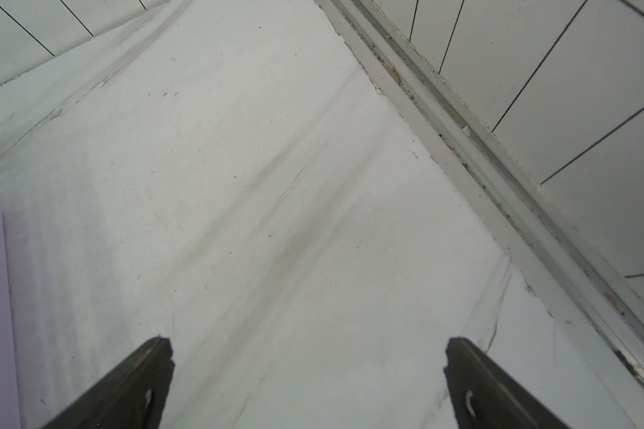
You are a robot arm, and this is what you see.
<question>Give me the side offset to the metal rail @ (462,121), measured from the fingertips. Reply in plain English.</question>
<answer>0.147 m right, approximately.</answer>
<question>What vertical offset, in the gripper frame, lies between the metal rail @ (462,121) and the gripper's approach axis? Reply in plain English.</question>
<answer>It's 0.020 m up.</answer>
<question>Tell me the distance from the camera to the metal rail @ (462,121). Reply in plain English.</question>
<answer>I'd estimate 0.276 m.</answer>
